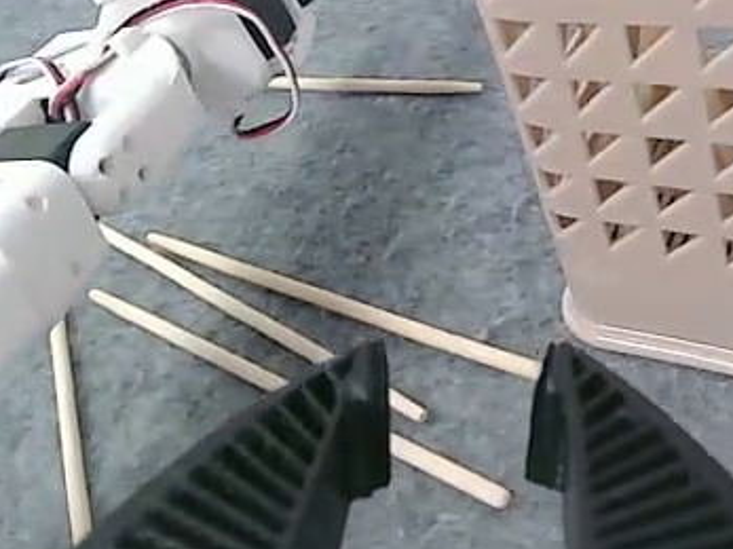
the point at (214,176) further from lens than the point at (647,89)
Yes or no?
Yes.
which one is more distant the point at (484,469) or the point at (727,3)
point at (484,469)
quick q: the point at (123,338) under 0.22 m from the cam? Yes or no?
No.
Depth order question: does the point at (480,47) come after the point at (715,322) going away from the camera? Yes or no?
Yes.
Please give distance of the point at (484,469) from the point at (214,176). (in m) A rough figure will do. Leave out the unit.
0.20
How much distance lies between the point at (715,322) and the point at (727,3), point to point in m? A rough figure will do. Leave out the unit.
0.10
